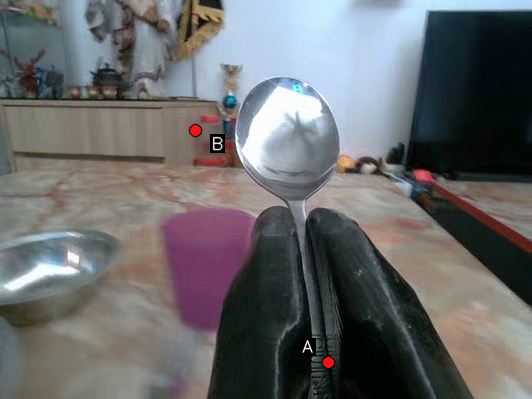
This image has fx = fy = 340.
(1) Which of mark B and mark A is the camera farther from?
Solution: mark B
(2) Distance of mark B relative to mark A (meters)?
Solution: 1.259
